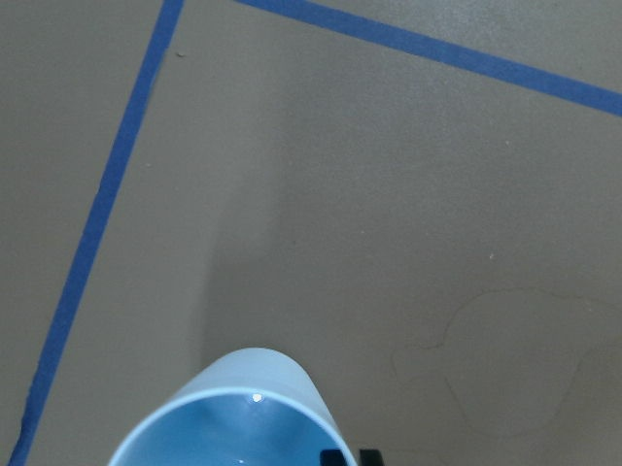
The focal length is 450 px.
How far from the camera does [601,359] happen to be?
0.666ft

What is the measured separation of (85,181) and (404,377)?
0.18 metres

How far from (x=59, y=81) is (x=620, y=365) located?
0.30 metres

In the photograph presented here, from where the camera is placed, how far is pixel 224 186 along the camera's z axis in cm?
21.4

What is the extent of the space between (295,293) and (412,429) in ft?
0.27

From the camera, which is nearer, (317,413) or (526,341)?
(317,413)

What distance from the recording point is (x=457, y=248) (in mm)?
208

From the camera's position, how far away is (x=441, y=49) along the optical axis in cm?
21.0

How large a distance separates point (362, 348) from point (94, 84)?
18.1 cm

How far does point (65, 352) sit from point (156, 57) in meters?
0.15

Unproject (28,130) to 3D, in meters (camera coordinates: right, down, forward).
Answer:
(-0.139, -0.050, 0.220)

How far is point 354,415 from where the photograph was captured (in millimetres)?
208

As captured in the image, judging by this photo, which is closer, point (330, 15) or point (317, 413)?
point (317, 413)

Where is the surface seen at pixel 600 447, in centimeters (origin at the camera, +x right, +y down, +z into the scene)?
(13.1, 9.8, 20.2)

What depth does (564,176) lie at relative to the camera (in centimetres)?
20.6

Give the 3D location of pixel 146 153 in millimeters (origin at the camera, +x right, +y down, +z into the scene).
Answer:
(-80, -38, 217)

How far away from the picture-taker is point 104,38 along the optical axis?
0.22 metres

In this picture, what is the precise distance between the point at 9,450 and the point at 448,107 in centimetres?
26.8

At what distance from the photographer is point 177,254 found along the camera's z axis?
214mm

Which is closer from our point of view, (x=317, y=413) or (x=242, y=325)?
(x=317, y=413)

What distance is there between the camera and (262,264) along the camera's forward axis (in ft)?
0.70
